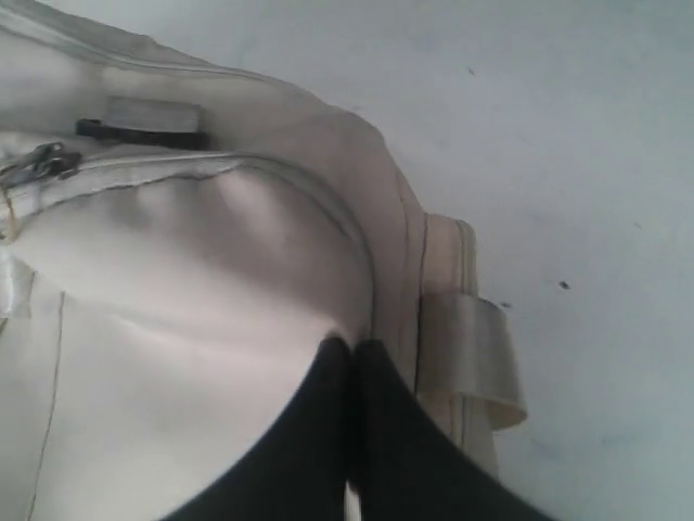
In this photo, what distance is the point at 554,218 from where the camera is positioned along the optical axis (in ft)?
1.271

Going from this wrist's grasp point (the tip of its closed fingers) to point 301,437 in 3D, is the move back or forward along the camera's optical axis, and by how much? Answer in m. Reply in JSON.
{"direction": "back", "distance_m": 0.042}

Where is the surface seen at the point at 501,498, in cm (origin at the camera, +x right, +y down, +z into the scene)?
(1.9, 3.1, 6.4)

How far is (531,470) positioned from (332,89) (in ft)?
1.023

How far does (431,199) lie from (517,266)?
7.8 cm

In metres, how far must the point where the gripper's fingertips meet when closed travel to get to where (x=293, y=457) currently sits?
0.048

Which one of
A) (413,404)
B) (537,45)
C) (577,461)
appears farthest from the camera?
(537,45)

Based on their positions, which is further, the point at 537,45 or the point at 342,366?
the point at 537,45

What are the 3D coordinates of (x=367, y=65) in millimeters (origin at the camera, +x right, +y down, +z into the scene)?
(19, -145, 454)

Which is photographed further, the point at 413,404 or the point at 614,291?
the point at 614,291

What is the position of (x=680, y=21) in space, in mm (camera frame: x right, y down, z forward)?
(293, -188, 470)

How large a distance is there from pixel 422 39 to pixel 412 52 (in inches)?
0.71

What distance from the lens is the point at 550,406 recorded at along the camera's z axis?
12.87 inches

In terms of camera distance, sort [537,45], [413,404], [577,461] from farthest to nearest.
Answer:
[537,45] > [577,461] > [413,404]

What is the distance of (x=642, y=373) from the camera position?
13.13 inches

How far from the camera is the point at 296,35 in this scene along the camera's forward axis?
472 millimetres

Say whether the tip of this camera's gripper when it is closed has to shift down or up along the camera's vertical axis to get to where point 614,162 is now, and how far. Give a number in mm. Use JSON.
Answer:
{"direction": "up", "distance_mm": 88}

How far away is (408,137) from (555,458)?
243 mm

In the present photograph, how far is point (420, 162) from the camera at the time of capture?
40.8 centimetres

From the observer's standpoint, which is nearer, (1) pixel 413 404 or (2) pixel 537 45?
(1) pixel 413 404

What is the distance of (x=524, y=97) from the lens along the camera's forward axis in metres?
0.436

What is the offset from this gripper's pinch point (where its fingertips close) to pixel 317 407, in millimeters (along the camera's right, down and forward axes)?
(-6, -4, -33)

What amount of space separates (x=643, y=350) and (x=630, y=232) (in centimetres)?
8.5

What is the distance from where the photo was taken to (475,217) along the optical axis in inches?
15.19

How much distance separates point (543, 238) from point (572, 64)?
0.559 feet

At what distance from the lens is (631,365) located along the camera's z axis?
0.336 metres

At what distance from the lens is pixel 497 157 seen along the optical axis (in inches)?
16.07
